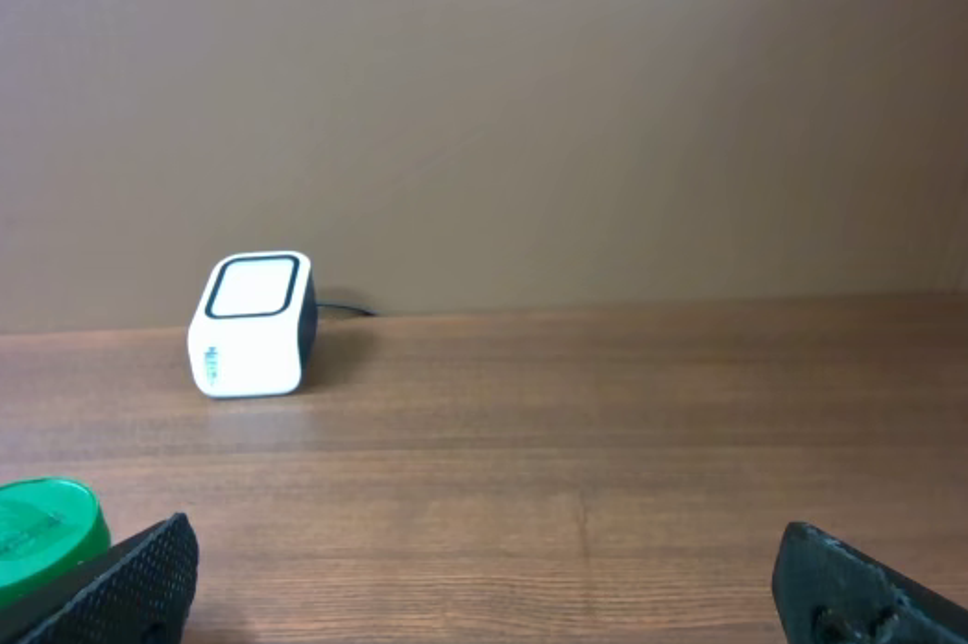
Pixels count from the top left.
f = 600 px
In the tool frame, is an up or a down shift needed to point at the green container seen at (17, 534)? Down
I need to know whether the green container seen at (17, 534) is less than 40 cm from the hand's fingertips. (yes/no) Yes
